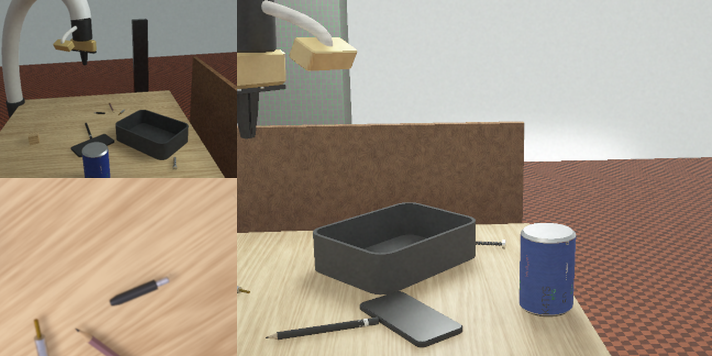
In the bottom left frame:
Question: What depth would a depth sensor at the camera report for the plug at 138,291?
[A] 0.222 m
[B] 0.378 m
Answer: B

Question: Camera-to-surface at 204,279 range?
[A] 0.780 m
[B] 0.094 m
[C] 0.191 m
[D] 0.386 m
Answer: D

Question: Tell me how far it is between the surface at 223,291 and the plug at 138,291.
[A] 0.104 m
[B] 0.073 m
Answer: B

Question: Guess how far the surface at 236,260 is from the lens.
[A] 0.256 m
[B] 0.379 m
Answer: B

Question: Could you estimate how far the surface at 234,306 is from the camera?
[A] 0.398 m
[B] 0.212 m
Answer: A

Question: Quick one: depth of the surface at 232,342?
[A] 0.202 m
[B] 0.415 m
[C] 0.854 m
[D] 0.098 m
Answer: B

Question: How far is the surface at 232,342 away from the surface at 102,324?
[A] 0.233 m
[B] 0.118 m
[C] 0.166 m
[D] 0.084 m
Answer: B

